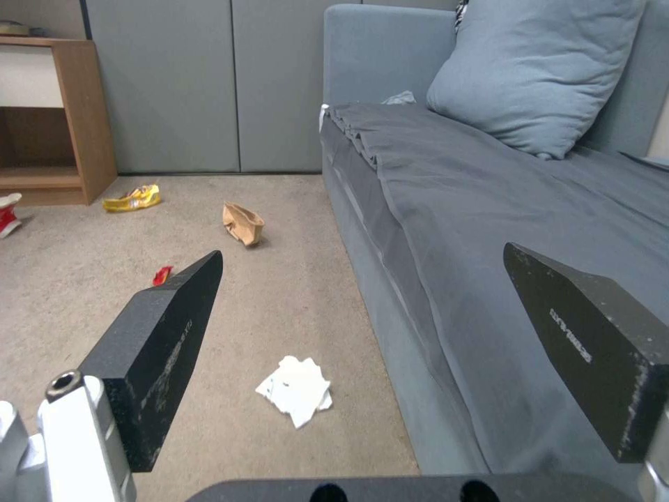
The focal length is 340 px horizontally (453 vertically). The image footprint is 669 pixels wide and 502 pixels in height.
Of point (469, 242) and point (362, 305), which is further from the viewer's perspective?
point (362, 305)

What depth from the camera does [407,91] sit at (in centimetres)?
137.5

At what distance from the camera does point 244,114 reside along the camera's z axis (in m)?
1.454

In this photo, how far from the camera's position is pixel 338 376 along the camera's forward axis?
669 millimetres

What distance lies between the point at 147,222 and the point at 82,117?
39.9cm

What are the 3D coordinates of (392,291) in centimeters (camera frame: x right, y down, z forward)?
(10.1, 5.5, 60.4)

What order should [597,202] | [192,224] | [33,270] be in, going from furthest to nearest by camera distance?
[192,224] → [33,270] → [597,202]

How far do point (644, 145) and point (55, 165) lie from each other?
192.3cm

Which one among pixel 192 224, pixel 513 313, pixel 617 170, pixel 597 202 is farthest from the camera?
pixel 192 224

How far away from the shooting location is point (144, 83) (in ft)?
4.468

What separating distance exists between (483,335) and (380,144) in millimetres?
462

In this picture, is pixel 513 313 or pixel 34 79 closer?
pixel 513 313

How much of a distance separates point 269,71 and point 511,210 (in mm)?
1169

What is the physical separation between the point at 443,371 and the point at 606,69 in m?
0.748

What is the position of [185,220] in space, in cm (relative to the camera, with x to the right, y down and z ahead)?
(-52.3, -7.8, 117.3)

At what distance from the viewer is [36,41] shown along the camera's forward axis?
104.1 cm

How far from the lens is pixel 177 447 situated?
0.539 metres

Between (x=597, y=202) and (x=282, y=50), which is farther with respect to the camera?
(x=282, y=50)

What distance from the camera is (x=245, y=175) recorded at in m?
1.550

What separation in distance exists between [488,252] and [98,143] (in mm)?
1473

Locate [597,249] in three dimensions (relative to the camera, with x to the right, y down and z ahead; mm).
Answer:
(322, -1, 415)

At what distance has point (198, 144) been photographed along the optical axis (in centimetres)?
148.5

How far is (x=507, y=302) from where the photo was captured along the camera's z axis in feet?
1.051
